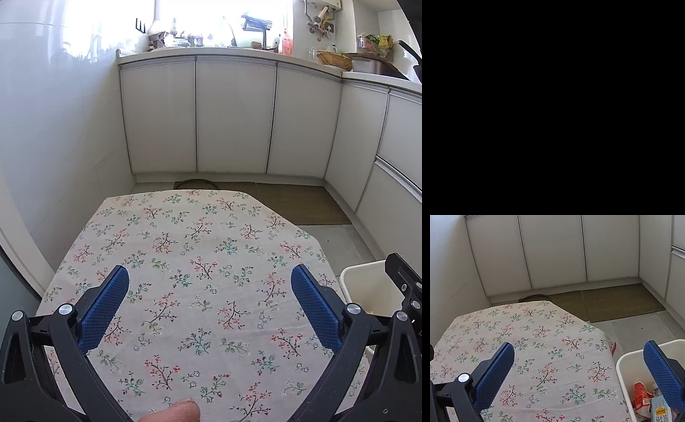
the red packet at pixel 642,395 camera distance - 36.5 centimetres
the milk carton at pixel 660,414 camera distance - 30.3 centimetres
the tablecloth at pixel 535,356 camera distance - 40.4 centimetres
